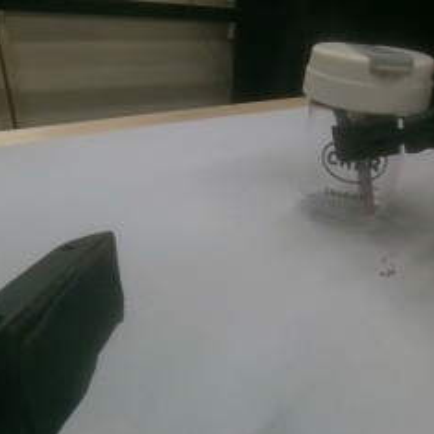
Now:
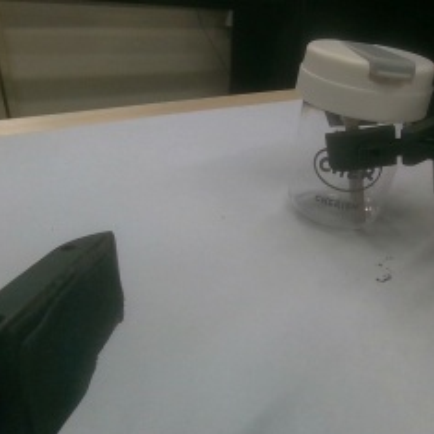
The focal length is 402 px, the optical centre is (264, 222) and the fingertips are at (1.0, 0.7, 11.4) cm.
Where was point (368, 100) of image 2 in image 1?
[370, 93]
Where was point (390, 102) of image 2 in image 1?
[391, 94]
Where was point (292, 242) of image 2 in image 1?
[300, 239]
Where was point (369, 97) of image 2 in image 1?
[371, 90]
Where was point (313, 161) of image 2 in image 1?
[321, 156]
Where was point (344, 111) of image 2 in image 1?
[349, 105]
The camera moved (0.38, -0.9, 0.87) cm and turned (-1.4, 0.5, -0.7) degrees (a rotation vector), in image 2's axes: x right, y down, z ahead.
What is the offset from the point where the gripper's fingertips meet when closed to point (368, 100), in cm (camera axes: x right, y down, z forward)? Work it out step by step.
In image 1: (370, 93)
Lens distortion: small, but the point shifts too little to triangulate reliably
Estimated depth ≈ 22.1 cm
Right of the camera = (x − centre x) × depth / focal length = (368 − 264) × 22.1 / 402 = 5.7 cm
Down from the camera = (y − centre y) × depth / focal length = (100 − 222) × 22.1 / 402 = -6.7 cm
From the fingertips = (right, down, depth) − fingertips = (5.7, -6.7, 22.1) − (1.0, 0.7, 11.4) = (4.7, -7.4, 10.7) cm
Between the fingers? no
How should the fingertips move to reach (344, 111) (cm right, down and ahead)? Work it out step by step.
In image 1: (349, 105)
Lens distortion: small, but the point shifts too little to triangulate reliably
Estimated depth ≈ 22.6 cm
Right of the camera = (x − centre x) × depth / focal length = (344 − 264) × 22.6 / 402 = 4.5 cm
Down from the camera = (y − centre y) × depth / focal length = (111 − 222) × 22.6 / 402 = -6.2 cm
From the fingertips = (right, down, depth) − fingertips = (4.5, -6.2, 22.6) − (1.0, 0.7, 11.4) = (3.5, -6.9, 11.2) cm
Between the fingers? no
